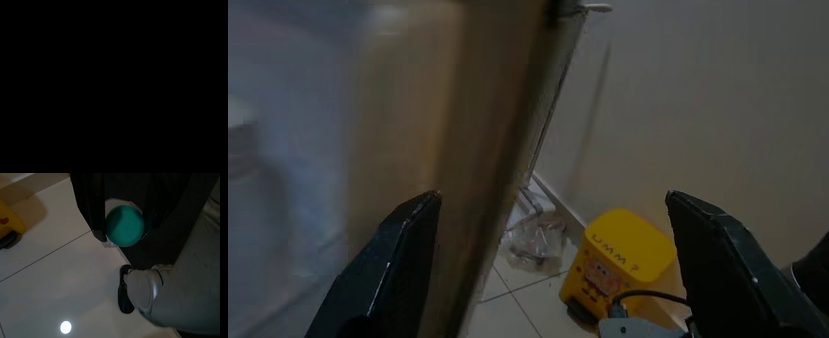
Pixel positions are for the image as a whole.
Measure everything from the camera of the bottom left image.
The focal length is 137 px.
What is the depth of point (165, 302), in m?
0.179
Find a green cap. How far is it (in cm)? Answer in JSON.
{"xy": [124, 221], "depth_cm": 9.5}
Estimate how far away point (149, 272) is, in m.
0.231
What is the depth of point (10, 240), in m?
0.566
